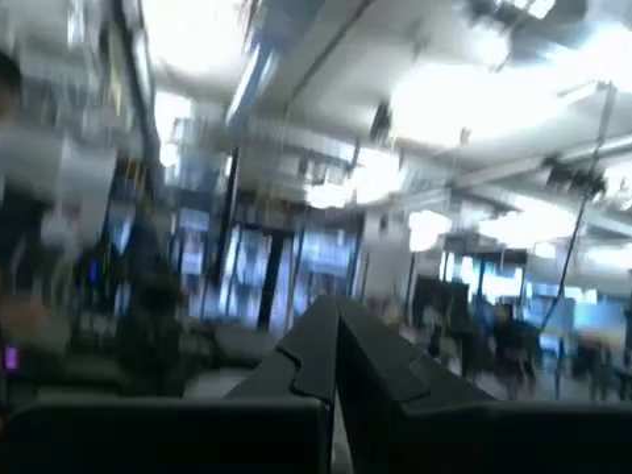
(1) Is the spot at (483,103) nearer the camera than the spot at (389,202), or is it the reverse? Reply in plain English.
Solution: Of the spot at (483,103) and the spot at (389,202), the one in front from the camera's view is the spot at (483,103).
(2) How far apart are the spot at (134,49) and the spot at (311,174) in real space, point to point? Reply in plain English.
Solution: The straight-line distance between the spot at (134,49) and the spot at (311,174) is 2.01 m.
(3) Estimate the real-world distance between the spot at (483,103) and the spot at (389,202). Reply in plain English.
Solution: In the real scene, the spot at (483,103) and the spot at (389,202) are separated by 1.58 m, point to point.
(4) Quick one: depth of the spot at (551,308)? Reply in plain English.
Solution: The spot at (551,308) sits 4.38 m from the camera.
